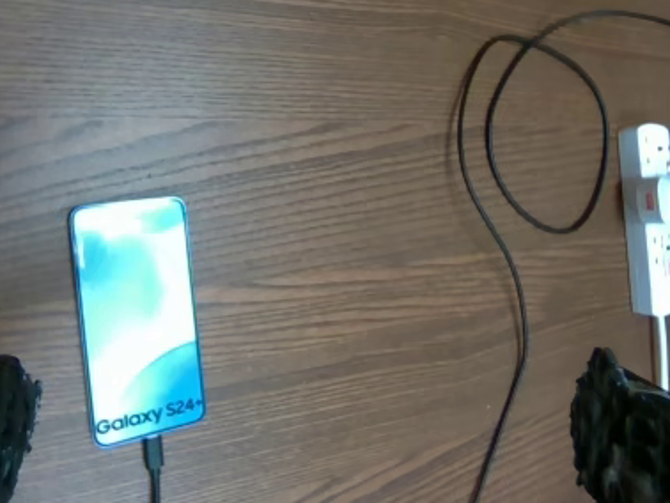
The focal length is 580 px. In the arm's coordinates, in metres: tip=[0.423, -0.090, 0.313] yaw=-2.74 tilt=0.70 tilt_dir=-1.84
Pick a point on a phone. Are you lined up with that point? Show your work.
Phone: pixel (126, 234)
Spot straight below the gripper: (83, 267)
Gap right in the image ~ 0.027 m
Gap up in the image ~ 0.021 m
Image right, in the arm's axes = (cos(yaw), sin(yaw)) = (cos(-2.74), sin(-2.74)) = (-0.920, -0.391)
Image up, in the arm's axes = (-sin(yaw), cos(yaw)) = (0.391, -0.920)
Move = gap right * image right + gap up * image up = 0.027 * (-0.920, -0.391) + 0.021 * (0.391, -0.920) = (-0.017, -0.030) m
New position = tip + move = (0.423, -0.090) + (-0.017, -0.030) = (0.406, -0.120) m
Distance to move = sqrt((-0.017)**2 + (-0.030)**2) = 0.034 m
Lined up (within 0.02 m)? 0.034 >= 0.02, so no
